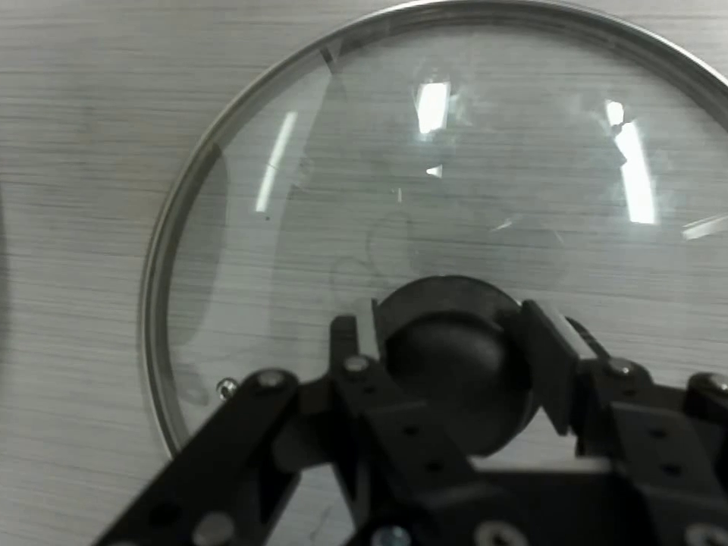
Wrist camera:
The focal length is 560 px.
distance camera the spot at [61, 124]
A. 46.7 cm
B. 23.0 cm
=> B
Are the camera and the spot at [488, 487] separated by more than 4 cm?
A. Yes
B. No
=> A
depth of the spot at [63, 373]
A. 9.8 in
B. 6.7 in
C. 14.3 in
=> A
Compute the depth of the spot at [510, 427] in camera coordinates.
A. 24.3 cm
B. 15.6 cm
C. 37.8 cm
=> B
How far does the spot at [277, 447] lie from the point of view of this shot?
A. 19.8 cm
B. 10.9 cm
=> B
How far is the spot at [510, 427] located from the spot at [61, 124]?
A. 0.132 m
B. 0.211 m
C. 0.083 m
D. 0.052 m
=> B
